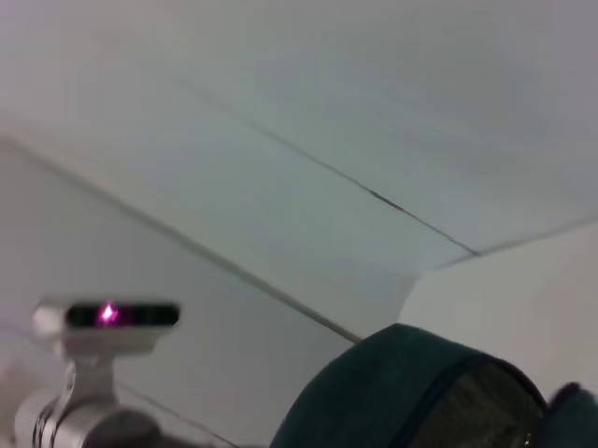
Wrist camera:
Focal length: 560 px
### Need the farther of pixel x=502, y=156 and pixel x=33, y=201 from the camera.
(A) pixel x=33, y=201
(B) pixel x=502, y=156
A

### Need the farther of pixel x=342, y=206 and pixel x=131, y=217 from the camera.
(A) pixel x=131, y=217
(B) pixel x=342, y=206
A

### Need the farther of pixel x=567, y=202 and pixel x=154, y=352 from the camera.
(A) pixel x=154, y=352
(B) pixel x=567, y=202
A

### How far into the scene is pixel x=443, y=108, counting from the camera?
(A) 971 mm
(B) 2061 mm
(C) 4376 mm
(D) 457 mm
D

